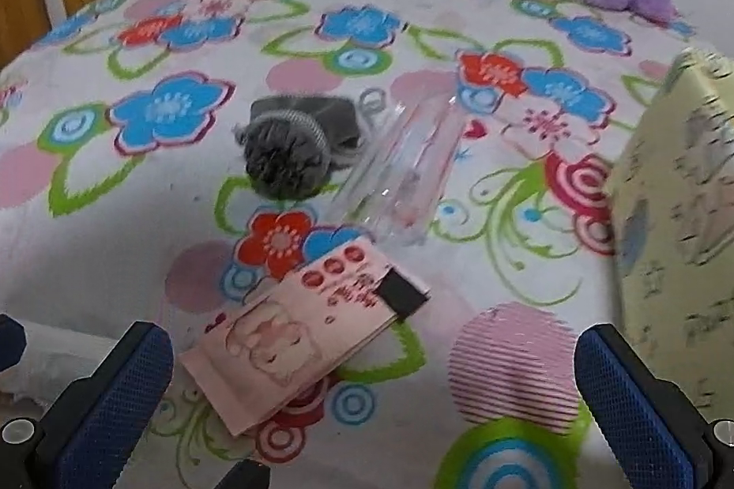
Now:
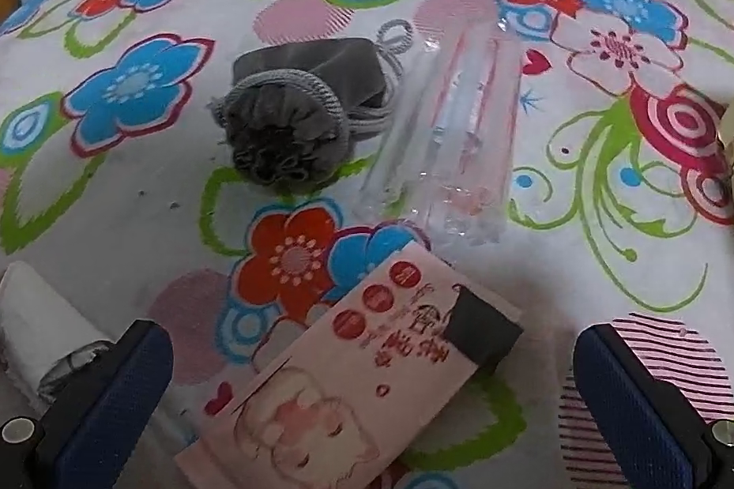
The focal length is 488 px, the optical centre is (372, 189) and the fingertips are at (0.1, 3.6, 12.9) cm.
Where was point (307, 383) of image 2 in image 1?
[280, 311]
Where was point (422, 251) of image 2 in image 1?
[368, 243]
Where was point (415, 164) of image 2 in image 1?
[369, 188]
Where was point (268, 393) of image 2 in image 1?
[252, 315]
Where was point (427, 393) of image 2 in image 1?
[359, 325]
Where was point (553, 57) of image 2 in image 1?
[491, 127]
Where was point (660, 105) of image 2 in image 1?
[569, 168]
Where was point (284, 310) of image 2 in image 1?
[269, 271]
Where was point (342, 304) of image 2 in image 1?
[309, 267]
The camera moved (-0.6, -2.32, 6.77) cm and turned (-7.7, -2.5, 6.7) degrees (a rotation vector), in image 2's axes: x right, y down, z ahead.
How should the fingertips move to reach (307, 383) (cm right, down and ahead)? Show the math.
In image 1: (280, 311)
Lens distortion: small
Corrected for the turn = (280, 311) rotated by (7.7, 2.5, -6.7) degrees = (314, 251)
Shift in y = 251 − 383 = -132 px
Pixels from centre = 251 − 189 = 62 px
Depth = (focal length × move down − pixels from centre × move ahead) / shift = (488 × (-2.32) − 62 × 6.77) / (-132) = (-1132.16 − 419.74) / (-132) = -1551.9 / (-132) = 11.8 cm
Right of the camera ≈ -1.7 cm
Down from the camera ≈ 4.9 cm
From the fingertips = (right, down, depth) − fingertips = (-1.7, 4.9, 11.8) − (0.1, 3.6, 12.9) = (-1.8, 1.3, -1.1) cm
Between the fingers? yes
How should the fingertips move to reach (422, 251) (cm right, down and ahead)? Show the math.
In image 1: (368, 243)
Lens distortion: small
Corrected for the turn = (368, 243) rotated by (7.7, 2.5, -6.7) degrees = (392, 176)
Shift in y = 176 − 251 = -75 px
Pixels from centre = 176 − 189 = -13 px
Depth = (focal length × move down − pixels from centre × move ahead) / shift = (488 × (-2.32) − (-13) × 6.77) / (-75) = (-1132.16 − (-88.01)) / (-75) = -1044.15 / (-75) = 13.9 cm
Right of the camera = (x − centre x) × depth / focal length = (422 − 372) × 13.9 / 488 = 1.4 cm
Down from the camera = (y − centre y) × depth / focal length = (251 − 189) × 13.9 / 488 = 1.8 cm
From the fingertips = (right, down, depth) − fingertips = (1.4, 1.8, 13.9) − (0.1, 3.6, 12.9) = (1.3, -1.8, 1.0) cm
Between the fingers? maybe
